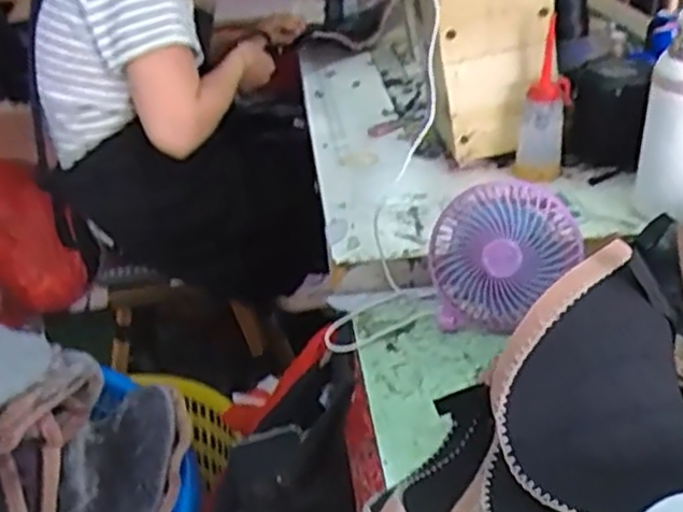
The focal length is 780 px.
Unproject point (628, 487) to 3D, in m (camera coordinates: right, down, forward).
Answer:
(0.164, 0.132, 0.440)

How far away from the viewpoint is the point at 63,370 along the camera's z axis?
71.0 centimetres

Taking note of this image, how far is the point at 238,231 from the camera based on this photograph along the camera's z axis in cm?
119.8

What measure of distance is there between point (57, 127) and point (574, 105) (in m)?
0.688

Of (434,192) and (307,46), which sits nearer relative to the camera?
(434,192)

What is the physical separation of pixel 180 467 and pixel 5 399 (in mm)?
182

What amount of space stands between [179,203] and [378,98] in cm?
32.7

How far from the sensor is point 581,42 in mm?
896

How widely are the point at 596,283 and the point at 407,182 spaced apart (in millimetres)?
393

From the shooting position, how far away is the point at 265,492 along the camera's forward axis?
668mm

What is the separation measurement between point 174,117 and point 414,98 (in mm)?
343

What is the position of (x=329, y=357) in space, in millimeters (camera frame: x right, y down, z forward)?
(-11, 96, 732)

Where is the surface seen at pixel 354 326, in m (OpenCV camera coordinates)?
(0.012, 0.065, 0.712)

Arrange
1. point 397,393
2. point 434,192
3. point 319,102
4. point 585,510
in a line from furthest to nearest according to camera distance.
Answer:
point 319,102 > point 434,192 > point 397,393 > point 585,510

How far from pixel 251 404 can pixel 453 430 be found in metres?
0.441

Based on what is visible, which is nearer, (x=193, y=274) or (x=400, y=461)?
(x=400, y=461)

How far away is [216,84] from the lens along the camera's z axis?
1.059m

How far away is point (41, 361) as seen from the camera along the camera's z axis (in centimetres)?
69.7

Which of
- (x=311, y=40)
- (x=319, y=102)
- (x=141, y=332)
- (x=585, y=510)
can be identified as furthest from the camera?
(x=141, y=332)

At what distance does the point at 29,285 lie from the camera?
1.729m

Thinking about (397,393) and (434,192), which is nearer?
(397,393)

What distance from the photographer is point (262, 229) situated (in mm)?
1213

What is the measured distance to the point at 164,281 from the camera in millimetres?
1229
